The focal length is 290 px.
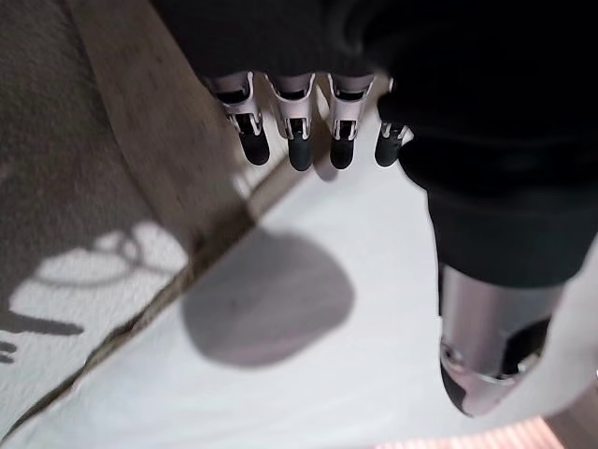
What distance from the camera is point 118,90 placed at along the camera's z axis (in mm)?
204

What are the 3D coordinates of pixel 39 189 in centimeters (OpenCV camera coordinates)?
(-19.8, -3.9, 21.8)

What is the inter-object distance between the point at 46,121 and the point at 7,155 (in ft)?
0.124

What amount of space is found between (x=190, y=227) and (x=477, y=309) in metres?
0.228

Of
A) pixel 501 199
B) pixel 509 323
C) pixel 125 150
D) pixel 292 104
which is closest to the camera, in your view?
pixel 501 199

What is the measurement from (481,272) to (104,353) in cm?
33.9

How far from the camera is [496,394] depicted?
14.1 centimetres

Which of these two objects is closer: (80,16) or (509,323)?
(509,323)

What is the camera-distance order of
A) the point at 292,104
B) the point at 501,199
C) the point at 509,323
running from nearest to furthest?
1. the point at 501,199
2. the point at 509,323
3. the point at 292,104

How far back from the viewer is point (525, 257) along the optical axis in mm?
71

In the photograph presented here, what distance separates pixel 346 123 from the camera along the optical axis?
0.156m

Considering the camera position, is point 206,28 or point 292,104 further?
point 292,104

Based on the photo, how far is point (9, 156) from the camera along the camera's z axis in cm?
20.5

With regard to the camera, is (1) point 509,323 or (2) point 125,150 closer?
(1) point 509,323

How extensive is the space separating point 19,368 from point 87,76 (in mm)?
275

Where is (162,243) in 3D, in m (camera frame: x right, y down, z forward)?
(-0.126, 0.002, 0.258)

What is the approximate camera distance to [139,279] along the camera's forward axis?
268 millimetres

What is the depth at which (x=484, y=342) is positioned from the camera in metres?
0.110

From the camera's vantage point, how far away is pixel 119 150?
220mm

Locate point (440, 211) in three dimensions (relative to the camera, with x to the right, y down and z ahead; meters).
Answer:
(0.036, -0.008, 0.077)

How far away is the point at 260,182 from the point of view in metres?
0.247

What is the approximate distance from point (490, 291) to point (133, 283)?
0.281m

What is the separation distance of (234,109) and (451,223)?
0.344 ft
